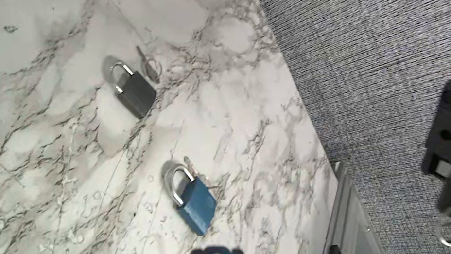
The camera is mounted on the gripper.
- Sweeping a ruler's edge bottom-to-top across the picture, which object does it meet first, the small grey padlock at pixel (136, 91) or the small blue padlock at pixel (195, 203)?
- The small blue padlock.
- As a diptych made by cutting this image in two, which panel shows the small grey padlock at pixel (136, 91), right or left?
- Left.
